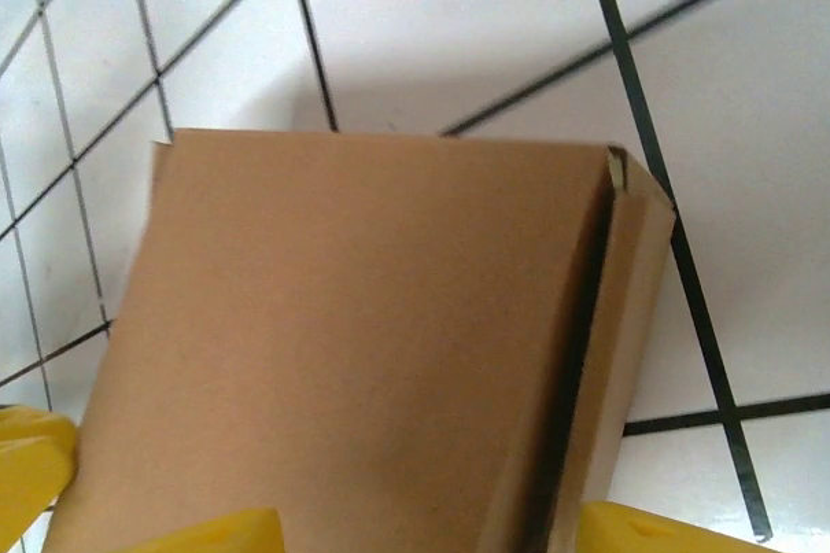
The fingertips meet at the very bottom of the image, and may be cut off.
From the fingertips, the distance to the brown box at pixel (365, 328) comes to 5 centimetres.
